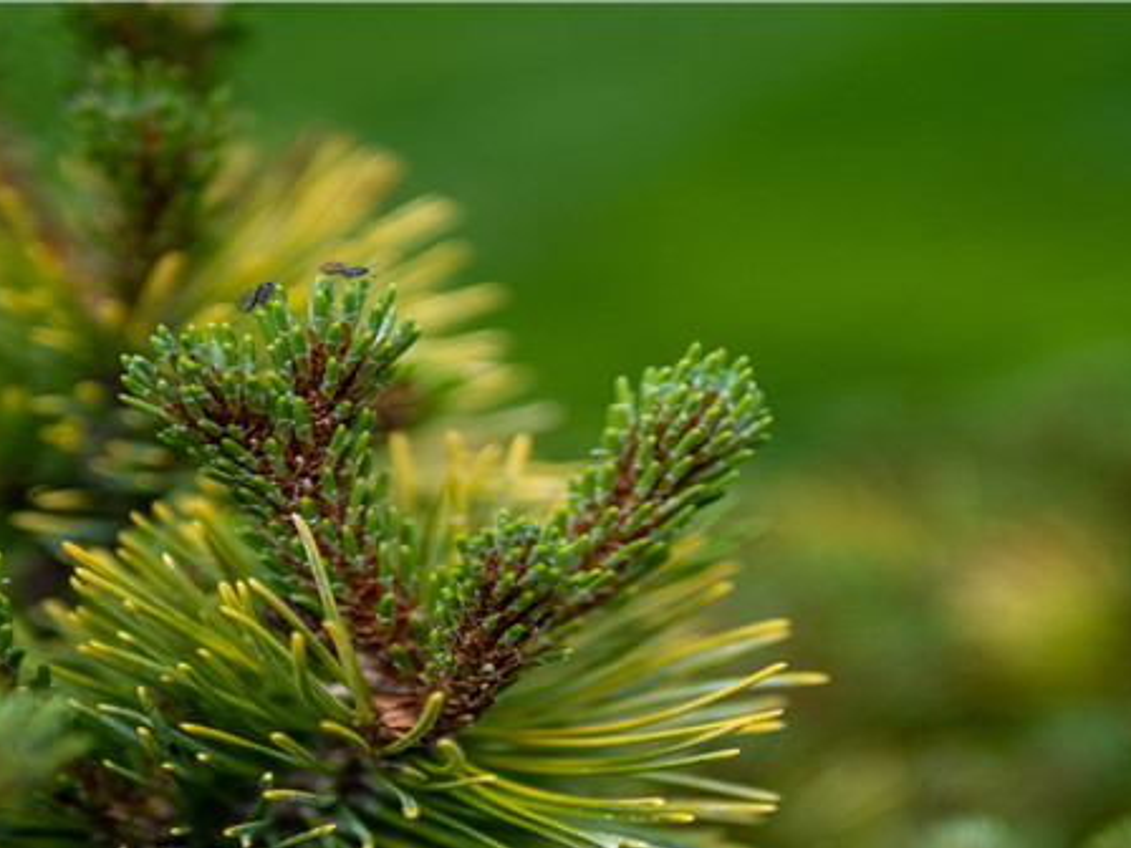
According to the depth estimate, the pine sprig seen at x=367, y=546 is 8.7 inches from the camera.
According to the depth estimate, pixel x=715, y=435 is 8.5 inches from the camera.
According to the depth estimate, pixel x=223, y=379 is 8.1 inches from the camera.
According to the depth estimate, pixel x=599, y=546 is 8.7 inches from the camera.
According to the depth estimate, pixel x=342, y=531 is 8.5 inches from the camera.
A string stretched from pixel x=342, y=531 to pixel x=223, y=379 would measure 0.9 inches.
